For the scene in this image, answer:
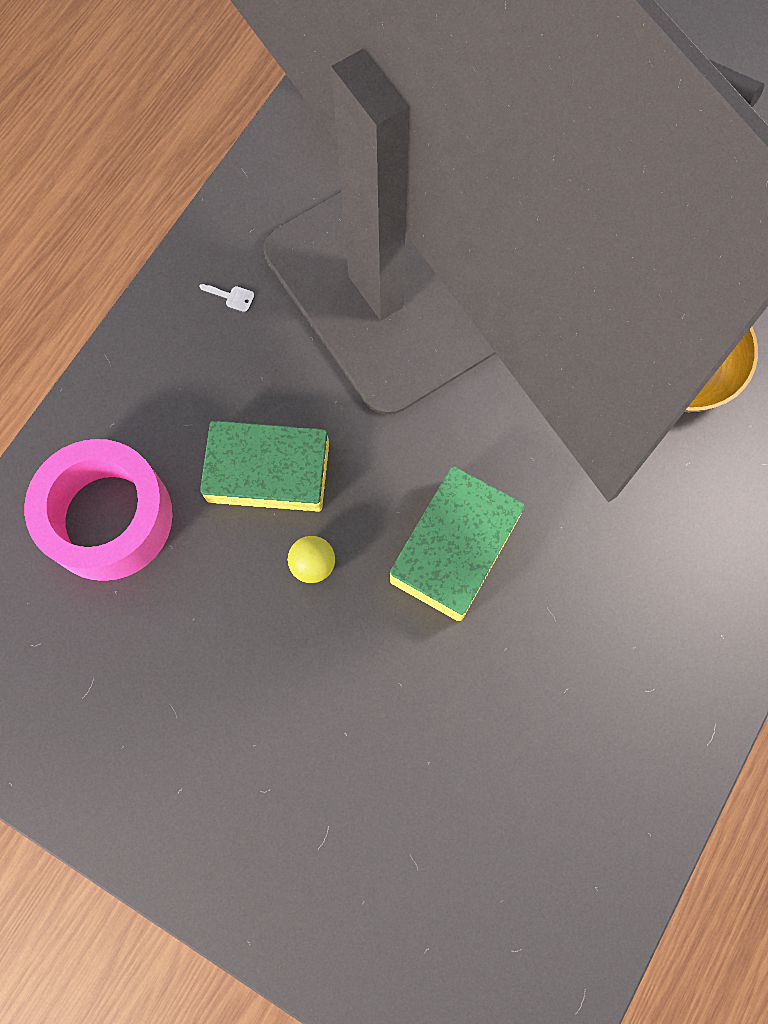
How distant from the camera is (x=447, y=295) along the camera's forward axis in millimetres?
878

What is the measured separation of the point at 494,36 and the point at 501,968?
64.4cm

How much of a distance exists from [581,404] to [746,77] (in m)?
0.44

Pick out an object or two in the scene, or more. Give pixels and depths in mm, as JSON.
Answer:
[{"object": "sponge", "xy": [456, 543], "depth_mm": 783}, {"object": "key", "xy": [233, 297], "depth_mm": 887}]

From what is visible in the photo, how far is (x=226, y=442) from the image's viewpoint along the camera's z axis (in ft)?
2.68

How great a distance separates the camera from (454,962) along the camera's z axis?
2.401 feet

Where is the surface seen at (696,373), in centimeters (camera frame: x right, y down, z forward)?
(16.1, -7.1, 48.8)

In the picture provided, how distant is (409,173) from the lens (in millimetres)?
682

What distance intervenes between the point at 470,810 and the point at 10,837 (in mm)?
1165

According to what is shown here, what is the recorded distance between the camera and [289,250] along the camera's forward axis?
0.89 metres

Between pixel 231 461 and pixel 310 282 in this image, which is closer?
pixel 231 461

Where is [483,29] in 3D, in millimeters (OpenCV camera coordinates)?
(51, -247, 484)

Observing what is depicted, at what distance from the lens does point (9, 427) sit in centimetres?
183.5

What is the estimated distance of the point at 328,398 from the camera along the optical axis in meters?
0.86

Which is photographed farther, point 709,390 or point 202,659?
point 709,390

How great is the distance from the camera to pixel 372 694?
2.586 feet

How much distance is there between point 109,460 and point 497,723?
1.282 feet

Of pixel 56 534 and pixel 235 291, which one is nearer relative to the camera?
pixel 56 534
